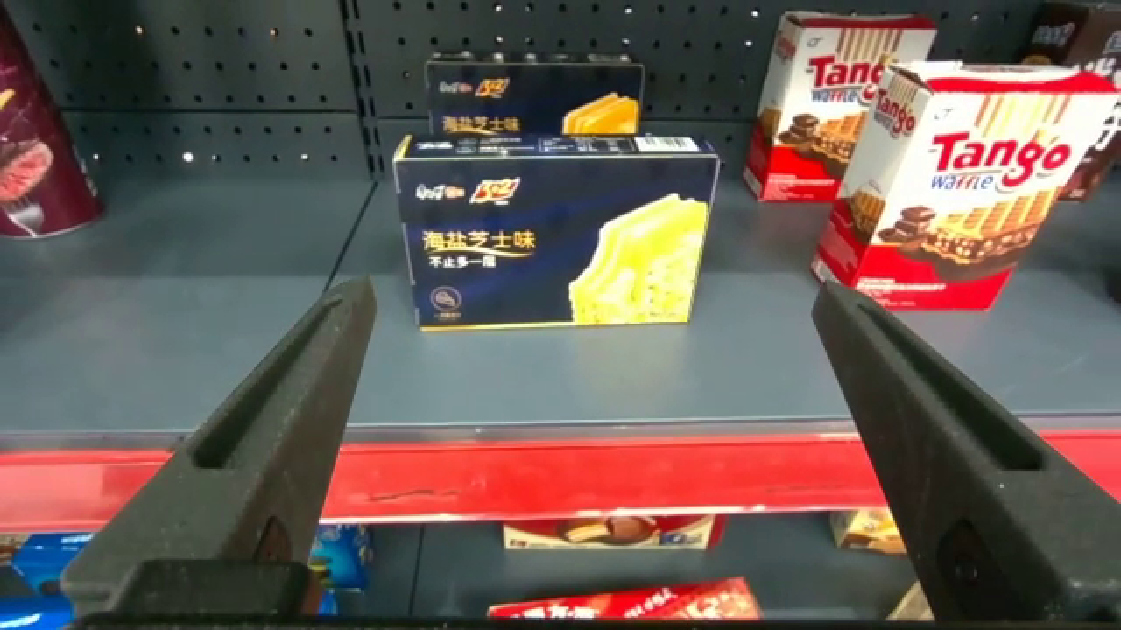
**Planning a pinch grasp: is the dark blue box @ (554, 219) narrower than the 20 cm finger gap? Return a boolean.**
True

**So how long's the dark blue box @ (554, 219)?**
Approx. 15.4 cm

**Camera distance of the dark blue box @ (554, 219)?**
Approx. 28.7 cm

